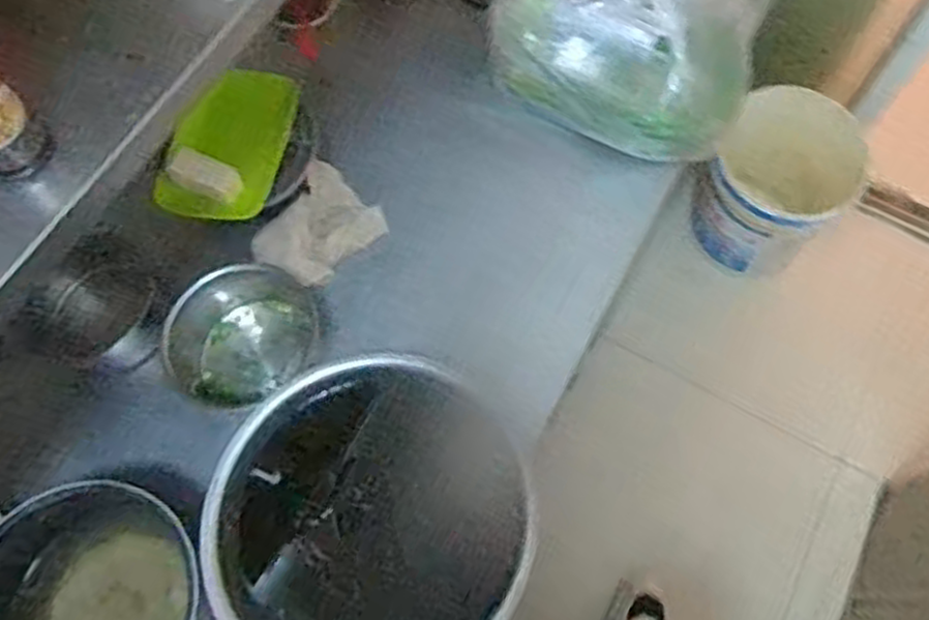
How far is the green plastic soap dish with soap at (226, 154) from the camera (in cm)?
82.3
